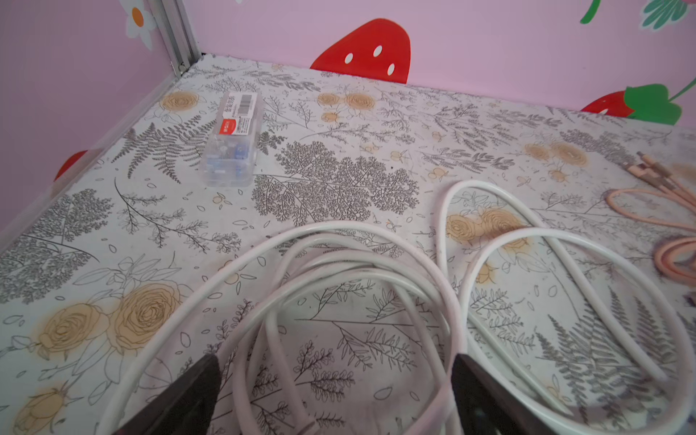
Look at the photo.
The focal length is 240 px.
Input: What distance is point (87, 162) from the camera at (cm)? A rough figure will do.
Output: 27 centimeters
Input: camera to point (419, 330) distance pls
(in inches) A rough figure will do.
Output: 6 inches
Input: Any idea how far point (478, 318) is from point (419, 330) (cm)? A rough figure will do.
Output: 4 centimeters
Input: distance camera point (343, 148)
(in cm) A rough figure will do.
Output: 26 centimeters
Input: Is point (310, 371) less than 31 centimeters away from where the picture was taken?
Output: Yes
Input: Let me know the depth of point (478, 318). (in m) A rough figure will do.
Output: 0.16 meters
